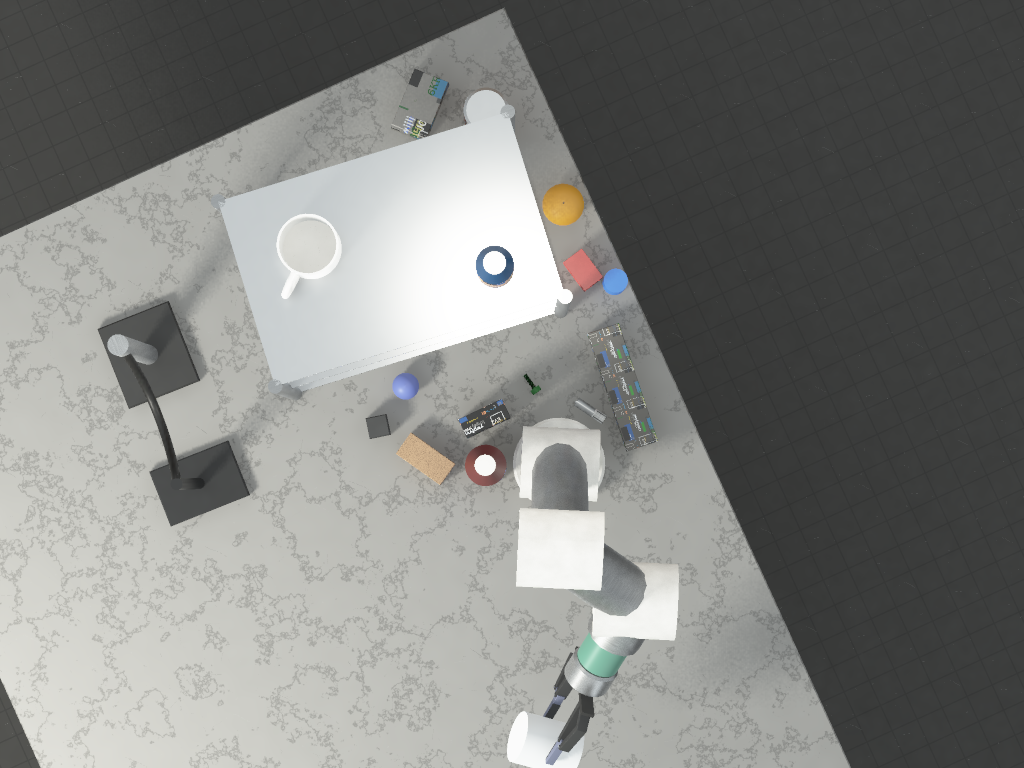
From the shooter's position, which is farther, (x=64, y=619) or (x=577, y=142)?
(x=577, y=142)

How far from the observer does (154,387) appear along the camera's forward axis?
4.927m

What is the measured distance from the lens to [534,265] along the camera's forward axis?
14.836 ft

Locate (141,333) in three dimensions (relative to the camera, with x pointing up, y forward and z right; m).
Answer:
(0.075, 4.929, -0.550)

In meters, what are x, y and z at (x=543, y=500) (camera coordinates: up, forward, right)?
(-0.159, 4.523, 0.043)

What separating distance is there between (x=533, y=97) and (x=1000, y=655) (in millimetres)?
1383

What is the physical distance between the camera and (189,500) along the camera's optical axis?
16.149ft

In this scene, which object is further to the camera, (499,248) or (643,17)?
(643,17)

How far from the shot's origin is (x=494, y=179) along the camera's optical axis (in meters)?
4.525

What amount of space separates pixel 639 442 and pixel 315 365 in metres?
0.603

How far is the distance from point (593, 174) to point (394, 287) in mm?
1210

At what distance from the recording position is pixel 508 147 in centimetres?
452.6

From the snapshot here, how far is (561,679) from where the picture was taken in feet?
15.485

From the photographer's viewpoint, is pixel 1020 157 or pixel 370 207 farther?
pixel 1020 157

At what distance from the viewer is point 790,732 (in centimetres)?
492.8

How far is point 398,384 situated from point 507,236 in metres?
0.461

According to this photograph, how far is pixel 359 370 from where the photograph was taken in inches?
194.21
